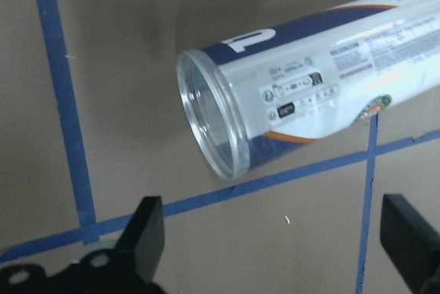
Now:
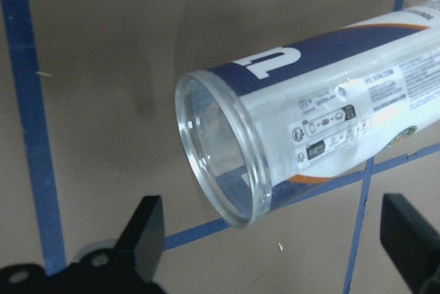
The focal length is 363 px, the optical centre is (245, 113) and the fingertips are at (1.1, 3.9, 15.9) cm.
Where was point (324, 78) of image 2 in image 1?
[293, 50]
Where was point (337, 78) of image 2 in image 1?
[304, 50]
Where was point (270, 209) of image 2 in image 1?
[251, 164]
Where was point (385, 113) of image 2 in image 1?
[352, 80]
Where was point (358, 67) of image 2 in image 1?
[325, 41]
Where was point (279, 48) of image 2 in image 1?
[261, 29]
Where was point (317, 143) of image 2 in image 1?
[286, 104]
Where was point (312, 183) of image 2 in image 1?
[287, 140]
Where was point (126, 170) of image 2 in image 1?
[141, 139]
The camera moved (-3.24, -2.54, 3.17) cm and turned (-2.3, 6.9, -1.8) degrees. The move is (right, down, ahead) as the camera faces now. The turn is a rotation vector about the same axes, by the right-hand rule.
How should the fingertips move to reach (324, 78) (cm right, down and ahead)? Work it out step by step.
Same point in image 1: (293, 50)
Lens distortion: small
With the camera's turn undone = (293, 50) rotated by (2.3, -6.9, 1.8) degrees = (251, 36)
Disparity in x = 251 − 324 = -73 px
Pixels from centre = 251 − 245 = 6 px
Depth = (focal length × move right − pixels from centre × move ahead) ÷ disparity = (363 × (-3.24) − 6 × 3.17) ÷ (-73) = (-1176.12 − 19.02) ÷ (-73) = -1195.14 ÷ (-73) = 16.4 cm
Right of the camera = (x − centre x) × depth ÷ focal length = (324 − 245) × 16.4 ÷ 363 = 3.6 cm
Down from the camera = (y − centre y) × depth ÷ focal length = (78 − 113) × 16.4 ÷ 363 = -1.6 cm
From the fingertips = (right, down, depth) − fingertips = (3.6, -1.6, 16.4) − (1.1, 3.9, 15.9) = (2.5, -5.5, 0.5) cm
Would closing now pinch that exact spot? no
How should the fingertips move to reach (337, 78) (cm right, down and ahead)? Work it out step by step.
Same point in image 1: (304, 50)
Lens distortion: small
With the camera's turn undone = (304, 50) rotated by (2.3, -6.9, 1.8) degrees = (262, 37)
Disparity in x = 262 − 337 = -75 px
Pixels from centre = 262 − 245 = 17 px
Depth = (focal length × move right − pixels from centre × move ahead) ÷ disparity = (363 × (-3.24) − 17 × 3.17) ÷ (-75) = (-1176.12 − 53.89) ÷ (-75) = -1230.01 ÷ (-75) = 16.4 cm
Right of the camera = (x − centre x) × depth ÷ focal length = (337 − 245) × 16.4 ÷ 363 = 4.2 cm
Down from the camera = (y − centre y) × depth ÷ focal length = (78 − 113) × 16.4 ÷ 363 = -1.6 cm
From the fingertips = (right, down, depth) − fingertips = (4.2, -1.6, 16.4) − (1.1, 3.9, 15.9) = (3.1, -5.5, 0.5) cm
Would closing now pinch that exact spot? no
